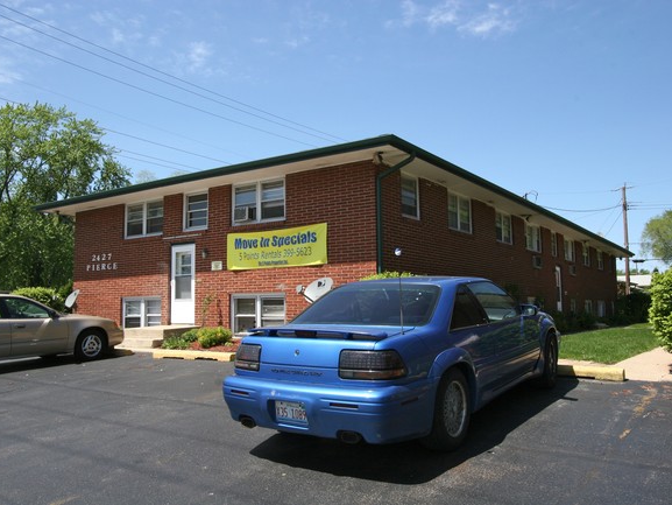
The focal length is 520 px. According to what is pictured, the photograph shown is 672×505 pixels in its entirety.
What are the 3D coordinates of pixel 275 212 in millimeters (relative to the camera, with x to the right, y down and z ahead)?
(-1481, -969, 12767)

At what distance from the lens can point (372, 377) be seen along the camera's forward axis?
387cm

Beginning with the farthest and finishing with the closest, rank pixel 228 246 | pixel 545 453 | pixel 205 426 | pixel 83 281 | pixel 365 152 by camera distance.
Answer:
pixel 83 281
pixel 228 246
pixel 365 152
pixel 205 426
pixel 545 453

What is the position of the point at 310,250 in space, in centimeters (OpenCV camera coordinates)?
(-58, -5, 1189)

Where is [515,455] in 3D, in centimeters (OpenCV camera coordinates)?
(148, 167, 433)

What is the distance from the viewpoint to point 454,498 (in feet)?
11.5

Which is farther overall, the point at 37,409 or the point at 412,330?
the point at 37,409

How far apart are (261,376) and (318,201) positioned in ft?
25.6

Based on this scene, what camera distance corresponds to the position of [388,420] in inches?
147

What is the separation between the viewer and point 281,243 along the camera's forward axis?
40.5 feet

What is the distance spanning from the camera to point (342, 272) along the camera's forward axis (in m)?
11.4

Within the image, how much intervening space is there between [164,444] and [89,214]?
44.7ft

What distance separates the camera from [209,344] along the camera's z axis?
11558mm

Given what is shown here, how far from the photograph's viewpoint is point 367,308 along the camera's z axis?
195 inches

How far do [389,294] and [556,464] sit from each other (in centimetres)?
199

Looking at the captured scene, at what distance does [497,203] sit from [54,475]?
1490 cm

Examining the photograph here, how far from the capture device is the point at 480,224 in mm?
15904

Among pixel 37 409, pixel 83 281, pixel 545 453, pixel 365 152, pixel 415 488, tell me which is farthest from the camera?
pixel 83 281

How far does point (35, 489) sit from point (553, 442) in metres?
4.26

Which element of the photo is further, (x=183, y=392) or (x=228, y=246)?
(x=228, y=246)

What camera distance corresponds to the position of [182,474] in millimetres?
4121

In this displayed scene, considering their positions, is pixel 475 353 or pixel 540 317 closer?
pixel 475 353

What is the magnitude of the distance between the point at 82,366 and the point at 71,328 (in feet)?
3.18
